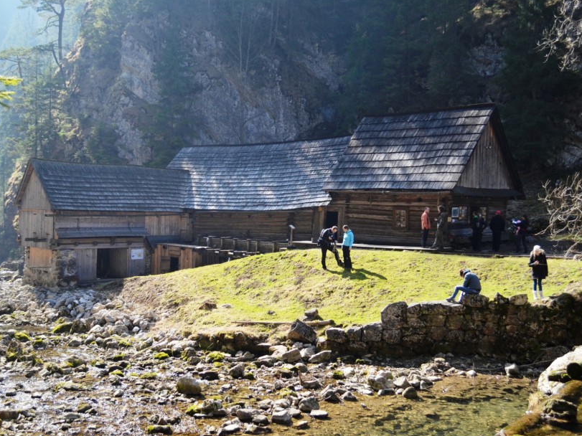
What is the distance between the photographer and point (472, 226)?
25014mm

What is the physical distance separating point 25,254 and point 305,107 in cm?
3356

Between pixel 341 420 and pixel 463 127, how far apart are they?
61.4 ft

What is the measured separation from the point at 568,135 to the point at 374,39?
69.8ft

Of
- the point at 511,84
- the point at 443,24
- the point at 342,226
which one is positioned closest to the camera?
the point at 342,226

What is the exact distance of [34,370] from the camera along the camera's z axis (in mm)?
15901

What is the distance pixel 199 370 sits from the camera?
15.5m

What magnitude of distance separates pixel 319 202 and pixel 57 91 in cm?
4414

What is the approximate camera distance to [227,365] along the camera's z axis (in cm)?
1611

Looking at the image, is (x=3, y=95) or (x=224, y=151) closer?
(x=3, y=95)

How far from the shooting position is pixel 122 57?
6034 centimetres

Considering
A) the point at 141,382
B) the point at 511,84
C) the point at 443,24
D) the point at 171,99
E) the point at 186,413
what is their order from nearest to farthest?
the point at 186,413, the point at 141,382, the point at 511,84, the point at 443,24, the point at 171,99

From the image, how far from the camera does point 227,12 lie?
62.0m

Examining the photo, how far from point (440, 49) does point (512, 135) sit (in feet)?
39.7

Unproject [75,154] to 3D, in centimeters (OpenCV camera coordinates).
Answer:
(-2200, -649, 5740)

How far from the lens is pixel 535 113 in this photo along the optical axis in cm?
3642

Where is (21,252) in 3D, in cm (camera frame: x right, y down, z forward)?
(-2740, 353, 5673)

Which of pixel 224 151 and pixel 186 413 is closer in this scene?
pixel 186 413

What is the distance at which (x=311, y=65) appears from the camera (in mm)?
61131

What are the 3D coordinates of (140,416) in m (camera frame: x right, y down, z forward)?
(-3.26, 4.29, 12.14)

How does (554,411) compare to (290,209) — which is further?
(290,209)

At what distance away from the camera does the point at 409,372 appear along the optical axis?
1509 cm

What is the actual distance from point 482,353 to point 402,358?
2.25 meters
